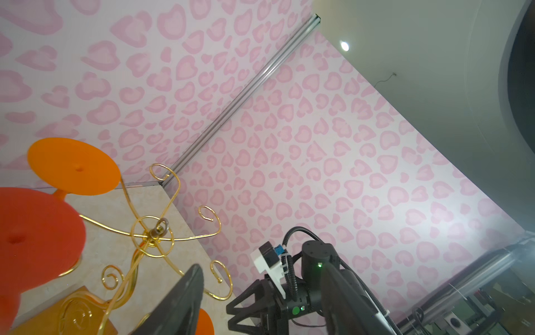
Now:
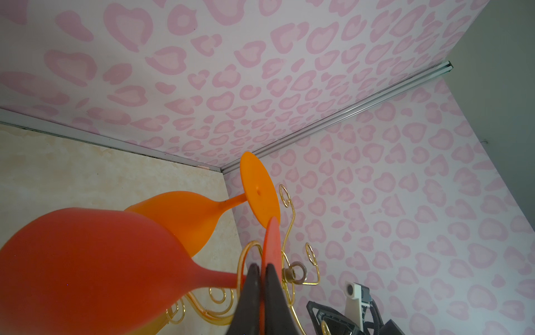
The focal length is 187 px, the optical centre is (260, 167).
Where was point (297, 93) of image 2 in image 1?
[187, 82]
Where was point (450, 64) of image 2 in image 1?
[317, 16]
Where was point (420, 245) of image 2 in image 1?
[345, 174]
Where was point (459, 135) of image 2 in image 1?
[344, 73]
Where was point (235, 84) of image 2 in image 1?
[107, 91]
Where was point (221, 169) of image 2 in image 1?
[160, 182]
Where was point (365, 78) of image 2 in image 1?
[249, 49]
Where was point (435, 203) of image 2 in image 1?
[345, 136]
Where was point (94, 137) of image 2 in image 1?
out of view
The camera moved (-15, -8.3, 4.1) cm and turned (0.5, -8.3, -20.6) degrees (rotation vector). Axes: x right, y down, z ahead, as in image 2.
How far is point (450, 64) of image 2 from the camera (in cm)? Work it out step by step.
Same point in image 1: (317, 16)
Lens distortion: small, but non-square pixels can throw off triangulation
Estimated depth ≈ 65.2 cm
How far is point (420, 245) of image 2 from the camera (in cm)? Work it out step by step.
Same point in image 1: (345, 174)
Lens distortion: small, but non-square pixels can throw off triangulation
Estimated depth ≈ 65.6 cm
